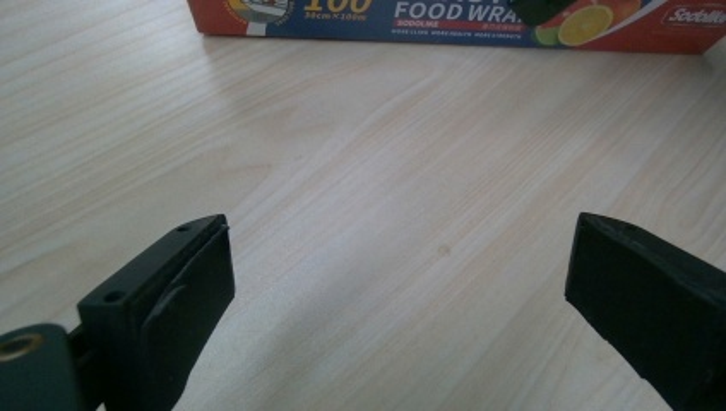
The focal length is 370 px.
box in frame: yes
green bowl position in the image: green bowl not found
